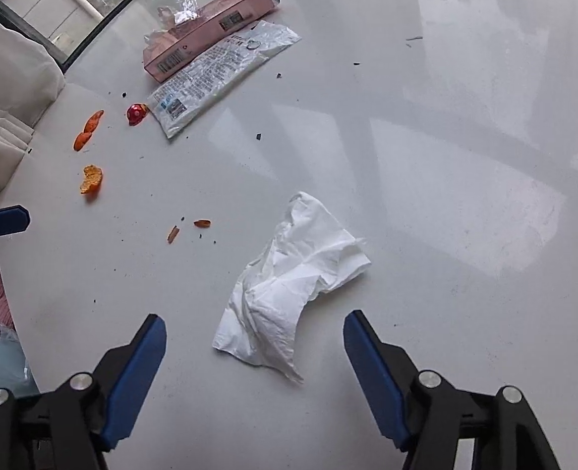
Prompt: Along the viewing direction, how far away is the point at (189,386)?
Response: About 15.4 centimetres.

Prompt: Along the viewing direction, how far away is the point at (492,144)?
Response: About 14.5 centimetres.

Prompt: Along the viewing direction, how far away is the point at (303,81)?
Response: About 21.2 centimetres.

